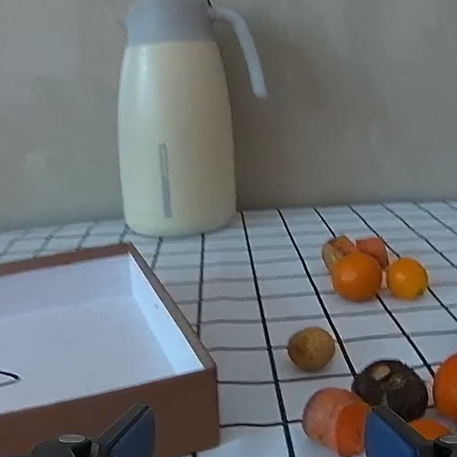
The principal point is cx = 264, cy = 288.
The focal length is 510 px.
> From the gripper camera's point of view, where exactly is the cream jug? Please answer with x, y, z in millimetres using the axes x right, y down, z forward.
(-89, -188, 512)
